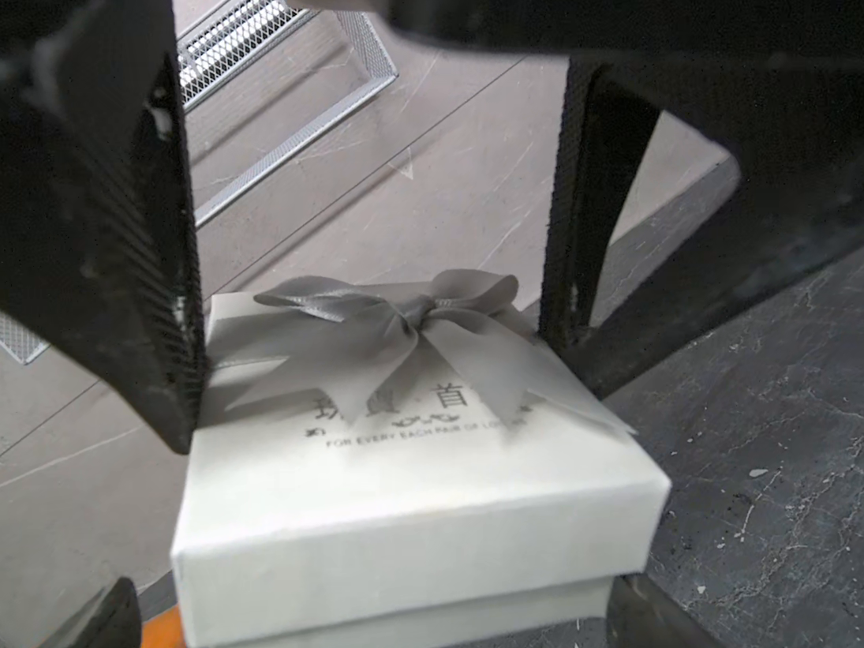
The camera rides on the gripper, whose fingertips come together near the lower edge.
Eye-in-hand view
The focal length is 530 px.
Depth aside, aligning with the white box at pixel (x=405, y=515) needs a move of 0cm to the right and 3cm up.
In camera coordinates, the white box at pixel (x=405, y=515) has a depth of 8cm.
